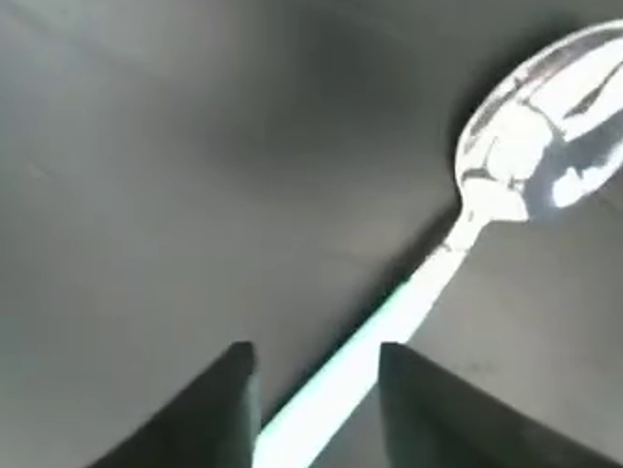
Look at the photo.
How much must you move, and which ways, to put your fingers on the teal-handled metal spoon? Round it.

0.07 meters right, 0.04 meters up, 0.07 meters forward

